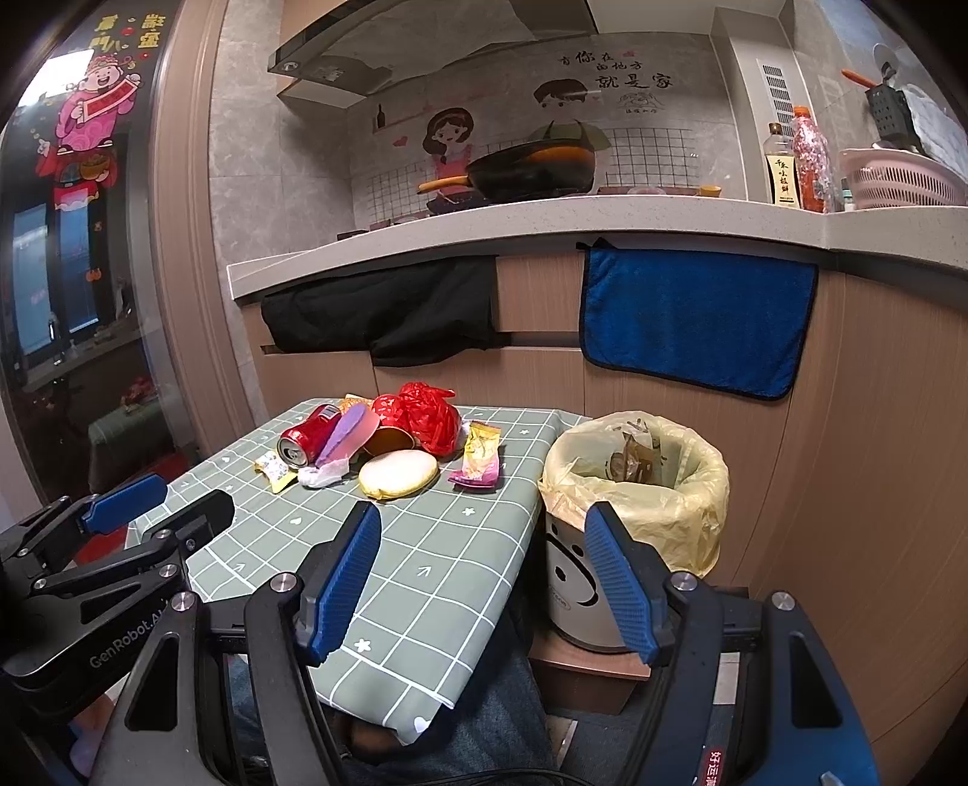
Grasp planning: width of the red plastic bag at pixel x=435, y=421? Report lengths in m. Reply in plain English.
The red plastic bag at pixel x=435, y=421 measures 0.068 meters across.

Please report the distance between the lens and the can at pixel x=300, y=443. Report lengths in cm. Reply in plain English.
The can at pixel x=300, y=443 has a depth from the camera of 45.5 centimeters.

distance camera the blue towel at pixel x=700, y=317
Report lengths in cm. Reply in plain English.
The blue towel at pixel x=700, y=317 is at a depth of 46.6 centimeters.

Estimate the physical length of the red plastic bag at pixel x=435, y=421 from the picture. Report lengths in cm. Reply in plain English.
Measured along its longest side, the red plastic bag at pixel x=435, y=421 is about 10.3 centimeters.

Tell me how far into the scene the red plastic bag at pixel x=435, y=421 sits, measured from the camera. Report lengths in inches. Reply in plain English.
The range from the camera to the red plastic bag at pixel x=435, y=421 is 19.4 inches.

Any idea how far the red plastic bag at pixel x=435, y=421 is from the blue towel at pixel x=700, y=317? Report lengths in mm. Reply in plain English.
In the real scene, the red plastic bag at pixel x=435, y=421 and the blue towel at pixel x=700, y=317 are separated by 412 millimeters, point to point.

